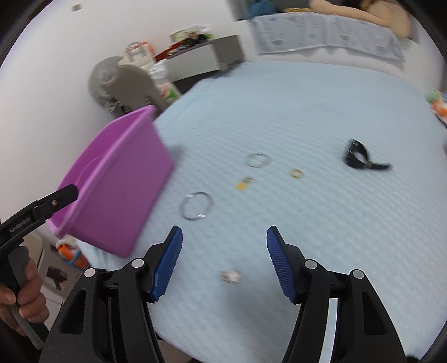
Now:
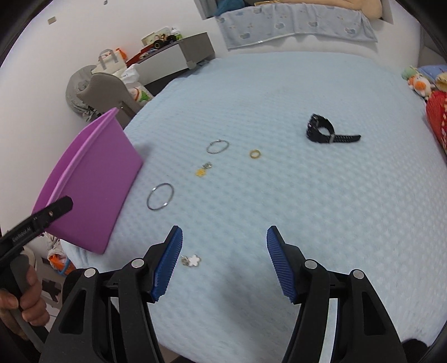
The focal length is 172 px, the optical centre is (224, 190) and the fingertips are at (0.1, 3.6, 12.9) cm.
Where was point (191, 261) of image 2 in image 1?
[231, 277]
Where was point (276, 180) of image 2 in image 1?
[316, 203]
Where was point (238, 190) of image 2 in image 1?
[281, 209]
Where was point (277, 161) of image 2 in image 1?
[318, 184]
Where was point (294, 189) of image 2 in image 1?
[333, 213]
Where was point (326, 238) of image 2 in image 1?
[356, 263]
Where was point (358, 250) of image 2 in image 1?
[380, 274]
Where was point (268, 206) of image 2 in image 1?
[308, 228]
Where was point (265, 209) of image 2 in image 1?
[306, 231]
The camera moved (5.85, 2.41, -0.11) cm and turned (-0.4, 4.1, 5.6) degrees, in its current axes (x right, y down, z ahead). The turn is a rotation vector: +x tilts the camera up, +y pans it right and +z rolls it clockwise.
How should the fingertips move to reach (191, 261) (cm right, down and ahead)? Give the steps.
Same point in image 1: (231, 277)
Lens distortion: too large to triangulate
Depth ~ 25.4 cm
Right of the camera ~ -5.4 cm
Down from the camera ~ 11.4 cm
From the fingertips = (right, down, depth) - fingertips = (-5.4, 11.4, 25.4) - (0.1, 3.6, 12.9) = (-5.5, 7.8, 12.5) cm
Would the fingertips close on that exact spot? no
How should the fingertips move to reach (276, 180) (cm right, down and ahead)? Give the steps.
Same point in image 1: (316, 203)
Lens distortion: too large to triangulate
Depth ~ 29.8 cm
Right of the camera ~ 9.2 cm
Down from the camera ~ -1.8 cm
From the fingertips = (right, down, depth) - fingertips = (9.2, -1.8, 29.8) - (0.1, 3.6, 12.9) = (9.1, -5.4, 16.9) cm
Would the fingertips close on that exact spot? no
